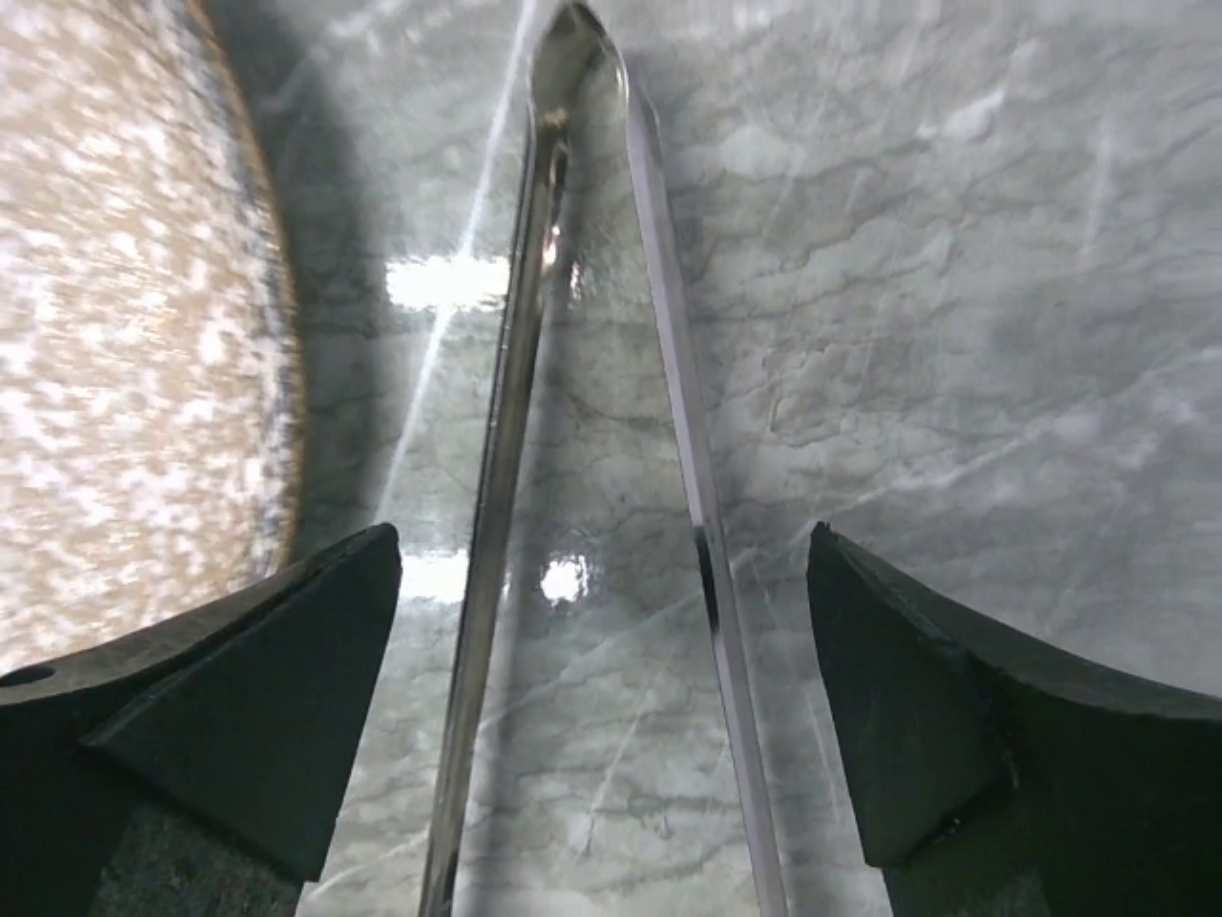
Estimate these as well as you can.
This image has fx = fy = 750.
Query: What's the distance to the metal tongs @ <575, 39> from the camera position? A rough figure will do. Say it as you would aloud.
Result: fifteen centimetres
